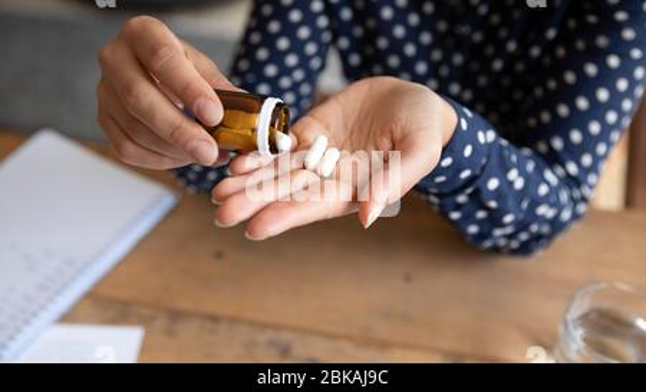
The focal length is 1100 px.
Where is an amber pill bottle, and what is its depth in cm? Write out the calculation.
Pixel: (250, 122)
Endpoints: (201, 124), (289, 121)
Apparent size = √((289 − 201)² + (124 − 121)²) = 88 px
True size ≈ 6.3 cm
Depth = focal length × true size ÷ apparent size = 1100 × 6.3 ÷ 88 = 78.8 cm
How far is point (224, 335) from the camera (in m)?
1.001
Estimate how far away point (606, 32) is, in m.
1.033
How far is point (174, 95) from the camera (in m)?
0.814
